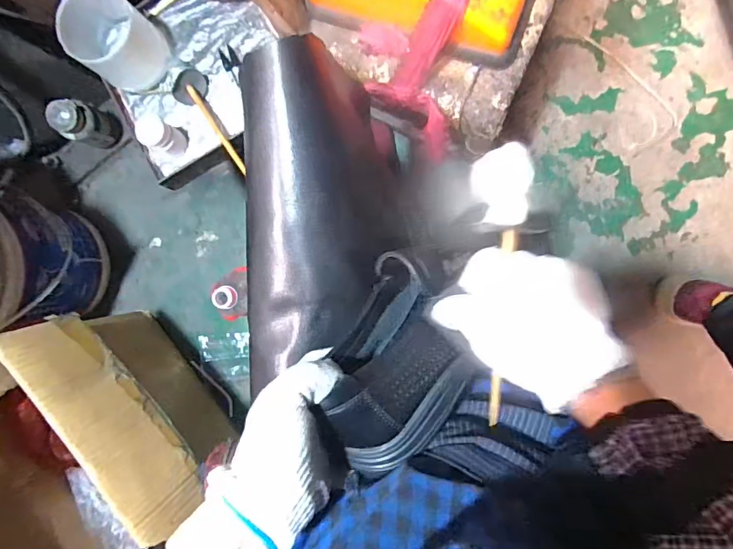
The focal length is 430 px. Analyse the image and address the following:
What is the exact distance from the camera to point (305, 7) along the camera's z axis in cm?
50.7

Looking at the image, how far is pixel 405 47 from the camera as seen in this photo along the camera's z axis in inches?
18.66

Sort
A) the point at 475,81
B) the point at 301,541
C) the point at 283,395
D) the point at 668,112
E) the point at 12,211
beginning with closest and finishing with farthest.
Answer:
the point at 283,395 < the point at 301,541 < the point at 475,81 < the point at 12,211 < the point at 668,112

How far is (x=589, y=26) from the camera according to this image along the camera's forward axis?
77.2 centimetres

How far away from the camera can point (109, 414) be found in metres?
0.558

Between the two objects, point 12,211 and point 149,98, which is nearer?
point 149,98

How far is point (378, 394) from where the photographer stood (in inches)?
12.05

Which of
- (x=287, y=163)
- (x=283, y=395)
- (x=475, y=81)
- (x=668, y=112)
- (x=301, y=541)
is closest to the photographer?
(x=283, y=395)

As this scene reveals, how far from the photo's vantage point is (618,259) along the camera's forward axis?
2.507ft

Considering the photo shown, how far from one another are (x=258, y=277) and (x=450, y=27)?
31.2 centimetres

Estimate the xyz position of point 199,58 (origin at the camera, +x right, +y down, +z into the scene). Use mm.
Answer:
(-213, -277, 559)

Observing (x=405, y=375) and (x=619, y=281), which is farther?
(x=619, y=281)

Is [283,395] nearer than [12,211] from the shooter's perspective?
Yes

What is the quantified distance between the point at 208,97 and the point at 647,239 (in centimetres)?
74.7

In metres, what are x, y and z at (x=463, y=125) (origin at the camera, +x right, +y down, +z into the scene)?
(0.114, -0.175, 0.508)

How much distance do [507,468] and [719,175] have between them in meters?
0.753

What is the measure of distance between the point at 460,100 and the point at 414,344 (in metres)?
0.311

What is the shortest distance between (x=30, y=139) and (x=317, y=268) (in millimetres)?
715

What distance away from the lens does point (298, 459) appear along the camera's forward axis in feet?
0.845

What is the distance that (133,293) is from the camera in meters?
0.860

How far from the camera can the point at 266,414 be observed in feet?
0.880

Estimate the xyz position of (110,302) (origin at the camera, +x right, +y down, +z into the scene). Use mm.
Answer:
(-514, 57, 870)

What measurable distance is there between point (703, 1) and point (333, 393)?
0.951 m
